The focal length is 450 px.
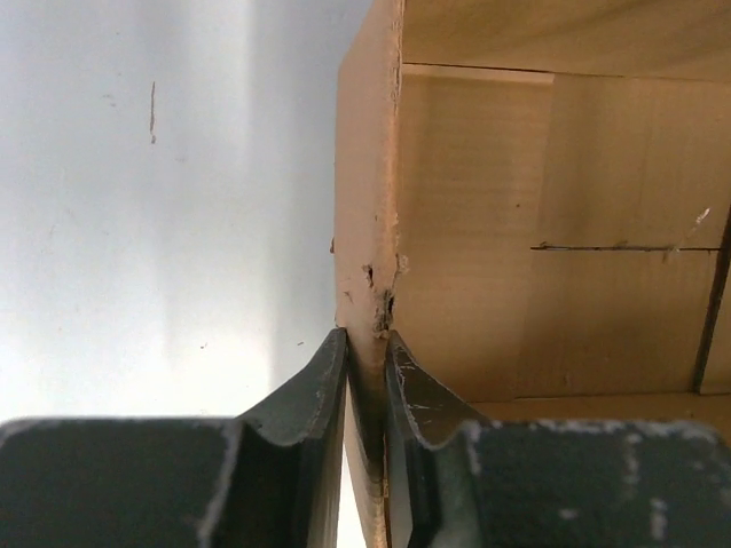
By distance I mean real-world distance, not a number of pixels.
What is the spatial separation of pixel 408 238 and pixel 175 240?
109 millimetres

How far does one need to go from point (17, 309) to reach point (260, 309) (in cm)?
11.4

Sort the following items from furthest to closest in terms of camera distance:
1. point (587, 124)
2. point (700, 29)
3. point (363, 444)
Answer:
point (587, 124), point (700, 29), point (363, 444)

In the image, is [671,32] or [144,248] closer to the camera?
[671,32]

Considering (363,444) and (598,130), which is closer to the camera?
(363,444)

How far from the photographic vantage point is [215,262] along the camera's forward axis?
8.41 inches

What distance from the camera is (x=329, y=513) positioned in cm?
8.0

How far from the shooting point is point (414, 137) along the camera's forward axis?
0.653 feet

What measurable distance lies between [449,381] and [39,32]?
24.0cm

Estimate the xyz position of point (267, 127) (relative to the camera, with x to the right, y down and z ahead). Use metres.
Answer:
(-0.044, -0.066, 0.202)

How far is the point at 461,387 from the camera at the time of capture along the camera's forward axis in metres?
0.227

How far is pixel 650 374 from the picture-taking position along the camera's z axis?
23.7cm

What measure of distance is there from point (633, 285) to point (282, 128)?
0.619 feet

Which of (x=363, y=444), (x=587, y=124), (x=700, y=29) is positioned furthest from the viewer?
(x=587, y=124)

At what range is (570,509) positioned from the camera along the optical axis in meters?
0.030

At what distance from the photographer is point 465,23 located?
0.168 m

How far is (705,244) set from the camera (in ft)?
0.732

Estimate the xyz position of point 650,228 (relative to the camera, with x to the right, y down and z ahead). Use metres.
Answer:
(0.141, -0.023, 0.219)

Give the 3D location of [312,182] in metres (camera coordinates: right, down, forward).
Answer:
(-0.025, -0.043, 0.209)

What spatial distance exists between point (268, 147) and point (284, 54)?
40mm

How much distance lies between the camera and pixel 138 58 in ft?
0.631

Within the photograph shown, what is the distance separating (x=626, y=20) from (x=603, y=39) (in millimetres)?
12
